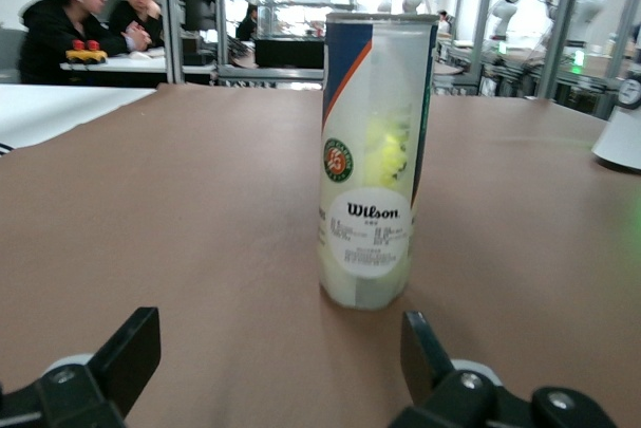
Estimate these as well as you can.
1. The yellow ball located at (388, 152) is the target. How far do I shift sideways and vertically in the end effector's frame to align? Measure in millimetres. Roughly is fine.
right by 63, up by 70
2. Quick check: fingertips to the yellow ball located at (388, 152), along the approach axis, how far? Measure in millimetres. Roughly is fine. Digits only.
108
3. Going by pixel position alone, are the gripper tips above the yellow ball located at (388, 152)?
no
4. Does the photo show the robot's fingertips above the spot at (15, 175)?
no
